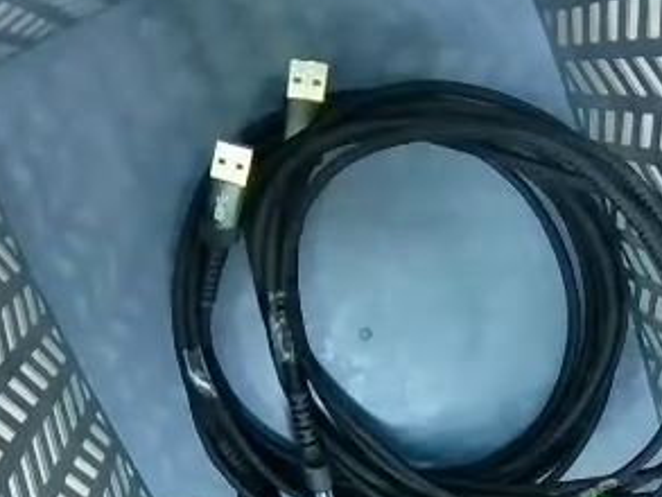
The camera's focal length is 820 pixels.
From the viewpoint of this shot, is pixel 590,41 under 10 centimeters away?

no

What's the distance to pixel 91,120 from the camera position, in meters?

0.268

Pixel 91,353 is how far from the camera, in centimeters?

28.4

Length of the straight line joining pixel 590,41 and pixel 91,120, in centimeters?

16.7

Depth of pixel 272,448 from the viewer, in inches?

11.5

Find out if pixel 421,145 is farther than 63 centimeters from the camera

no

